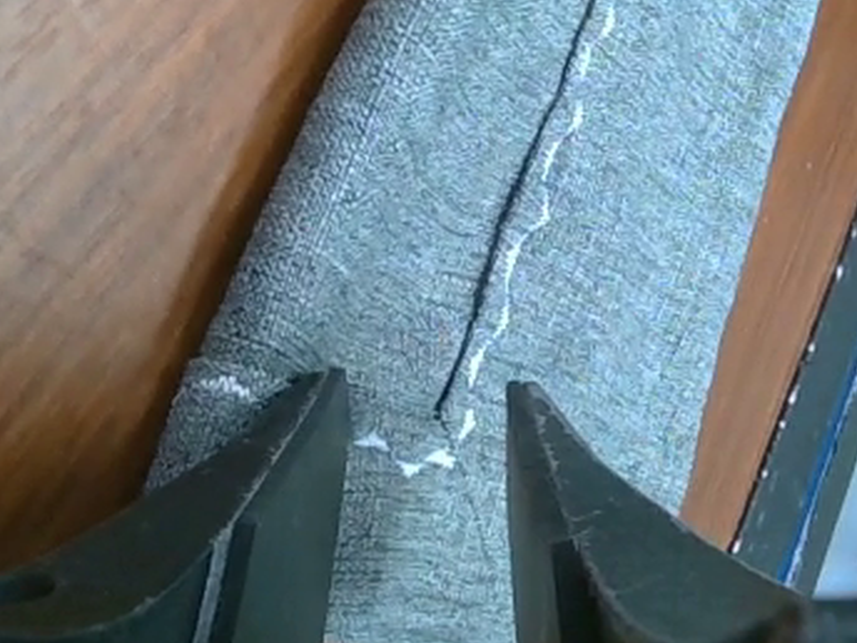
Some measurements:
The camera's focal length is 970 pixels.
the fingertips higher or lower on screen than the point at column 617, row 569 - Higher
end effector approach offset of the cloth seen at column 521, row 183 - 0.050 meters
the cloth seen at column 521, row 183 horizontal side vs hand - Right
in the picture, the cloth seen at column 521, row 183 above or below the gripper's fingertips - Above
